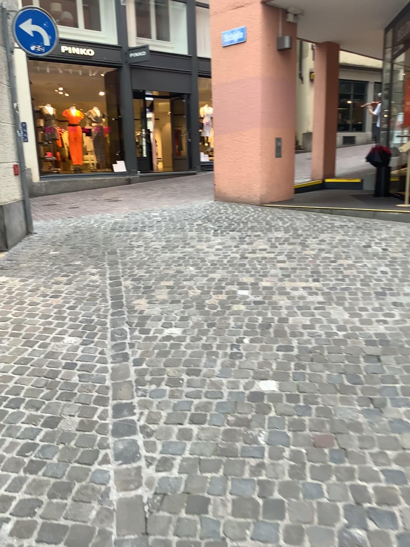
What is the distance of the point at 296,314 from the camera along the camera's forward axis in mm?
3344

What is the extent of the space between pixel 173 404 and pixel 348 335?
1285 millimetres

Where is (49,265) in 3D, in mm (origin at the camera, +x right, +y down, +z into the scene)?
(-1575, -26, 4613)

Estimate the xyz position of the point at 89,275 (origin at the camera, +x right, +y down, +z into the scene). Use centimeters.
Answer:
(-109, 8, 432)

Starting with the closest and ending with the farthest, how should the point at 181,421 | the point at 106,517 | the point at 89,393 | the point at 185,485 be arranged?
1. the point at 106,517
2. the point at 185,485
3. the point at 181,421
4. the point at 89,393

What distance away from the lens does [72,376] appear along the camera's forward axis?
8.75 feet

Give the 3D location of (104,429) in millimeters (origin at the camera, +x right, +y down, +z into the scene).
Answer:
(-487, 793, 2223)

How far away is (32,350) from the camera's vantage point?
294cm

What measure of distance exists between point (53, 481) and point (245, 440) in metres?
0.85

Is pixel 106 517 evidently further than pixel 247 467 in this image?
No

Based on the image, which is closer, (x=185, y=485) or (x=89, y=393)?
(x=185, y=485)

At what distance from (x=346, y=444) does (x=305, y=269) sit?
235cm

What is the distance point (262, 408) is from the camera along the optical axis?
2.31 metres

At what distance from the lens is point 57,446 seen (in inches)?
82.8

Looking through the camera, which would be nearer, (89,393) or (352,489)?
(352,489)

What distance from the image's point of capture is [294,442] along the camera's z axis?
206cm

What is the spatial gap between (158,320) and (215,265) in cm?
127

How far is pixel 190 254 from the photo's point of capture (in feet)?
15.9

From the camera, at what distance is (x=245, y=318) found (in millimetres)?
3326

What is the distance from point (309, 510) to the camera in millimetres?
1709

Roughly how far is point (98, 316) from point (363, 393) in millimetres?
1990

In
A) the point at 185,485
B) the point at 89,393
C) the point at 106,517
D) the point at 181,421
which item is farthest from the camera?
the point at 89,393

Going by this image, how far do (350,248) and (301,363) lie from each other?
94.7 inches
